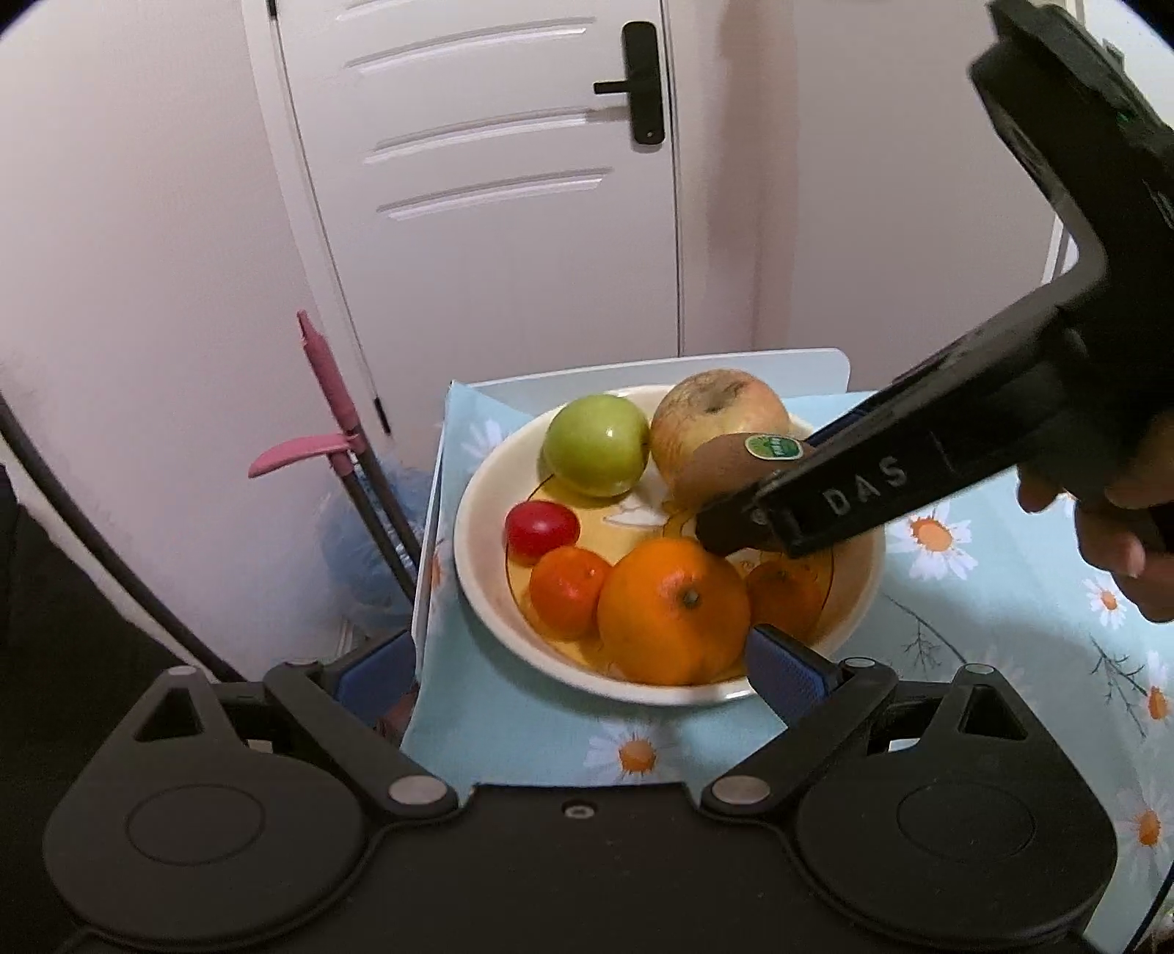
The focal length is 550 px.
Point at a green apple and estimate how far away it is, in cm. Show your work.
Pixel: (596, 442)
Endpoints: (595, 395), (595, 497)
Size in pixels = 497 - 395 = 102 px
Physical size: about 5.2 cm
Depth = focal length * physical size / size in pixels = 550 * 5.2 / 102 = 28.0 cm
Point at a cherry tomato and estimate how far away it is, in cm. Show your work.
Pixel: (540, 528)
Endpoints: (506, 542), (573, 511)
Size in pixels = sqrt((573 - 506)^2 + (542 - 511)^2) = 74 px
Physical size: about 3.5 cm
Depth = focal length * physical size / size in pixels = 550 * 3.5 / 74 = 26.0 cm
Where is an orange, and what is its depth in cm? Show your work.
Pixel: (674, 607)
Endpoints: (597, 611), (750, 611)
Size in pixels = 750 - 597 = 153 px
Physical size: about 5.7 cm
Depth = focal length * physical size / size in pixels = 550 * 5.7 / 153 = 20.5 cm
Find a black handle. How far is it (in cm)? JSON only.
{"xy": [642, 54], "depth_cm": 78.4}
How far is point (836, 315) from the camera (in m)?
0.847
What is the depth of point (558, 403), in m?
0.340
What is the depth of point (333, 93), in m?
0.775
